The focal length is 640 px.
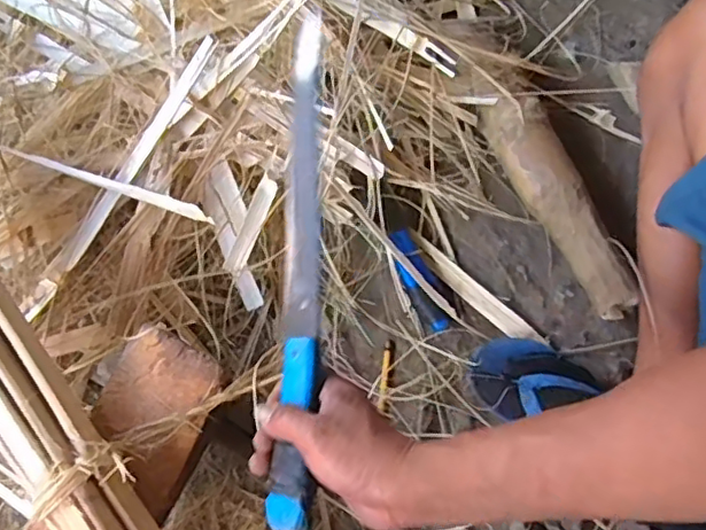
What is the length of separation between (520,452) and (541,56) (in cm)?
71.5

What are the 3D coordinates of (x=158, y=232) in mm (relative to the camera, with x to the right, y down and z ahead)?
(-216, -36, 712)

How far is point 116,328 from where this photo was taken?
67.2cm

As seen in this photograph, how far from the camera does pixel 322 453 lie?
0.40 metres

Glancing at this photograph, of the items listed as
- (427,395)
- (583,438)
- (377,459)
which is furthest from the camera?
(427,395)

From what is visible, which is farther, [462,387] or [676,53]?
[462,387]

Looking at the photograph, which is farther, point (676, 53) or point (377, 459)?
point (676, 53)

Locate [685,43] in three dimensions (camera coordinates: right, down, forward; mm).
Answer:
(247, -165, 479)

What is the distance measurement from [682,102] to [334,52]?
0.43 m

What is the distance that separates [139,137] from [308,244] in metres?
0.37

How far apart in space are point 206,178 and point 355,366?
27.6cm

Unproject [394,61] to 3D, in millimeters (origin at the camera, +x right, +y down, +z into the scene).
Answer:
(56, -275, 866)

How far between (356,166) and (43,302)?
372 mm

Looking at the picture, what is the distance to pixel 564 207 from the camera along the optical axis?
2.398ft

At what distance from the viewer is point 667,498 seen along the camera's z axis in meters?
0.34

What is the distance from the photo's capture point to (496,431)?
381mm

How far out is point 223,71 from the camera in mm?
772

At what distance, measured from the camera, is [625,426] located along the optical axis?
0.34 meters

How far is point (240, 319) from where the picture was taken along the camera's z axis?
736 millimetres

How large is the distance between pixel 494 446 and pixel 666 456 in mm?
89

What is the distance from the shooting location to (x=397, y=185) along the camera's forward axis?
788mm

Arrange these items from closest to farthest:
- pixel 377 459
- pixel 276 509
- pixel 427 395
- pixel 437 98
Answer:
pixel 377 459 → pixel 276 509 → pixel 427 395 → pixel 437 98

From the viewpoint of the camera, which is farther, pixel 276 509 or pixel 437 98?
pixel 437 98
